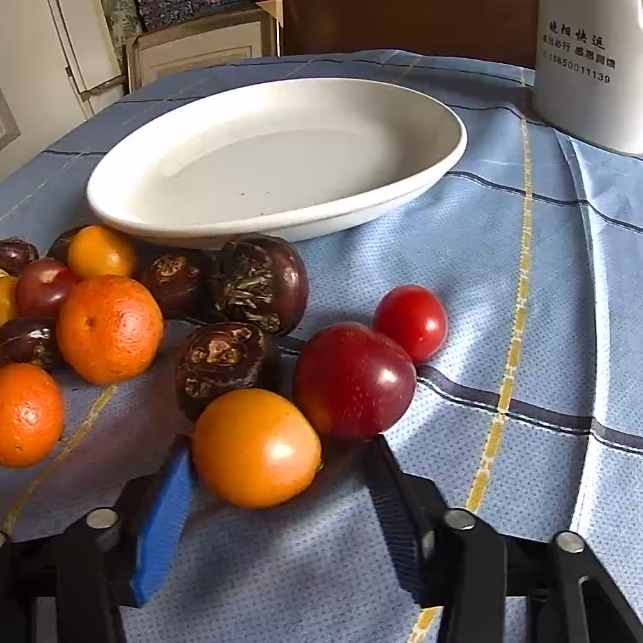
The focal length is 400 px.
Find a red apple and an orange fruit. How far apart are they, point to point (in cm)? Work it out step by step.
Red apple: at (352, 377), depth ≈ 11.3 cm
Orange fruit: at (256, 452), depth ≈ 10.5 cm
Offset in the image plane ≈ 3.4 cm
Depth offset = 11.3 - 10.5 = 0.8 cm
Distance = sqrt(offset in the image plane^2 + depth offset^2) = sqrt(3.4^2 + 0.8^2) = 3.5 cm
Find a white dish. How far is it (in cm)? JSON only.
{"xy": [292, 160], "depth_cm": 25.8}
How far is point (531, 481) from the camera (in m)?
0.109
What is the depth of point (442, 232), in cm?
19.5
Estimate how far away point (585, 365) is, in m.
0.129
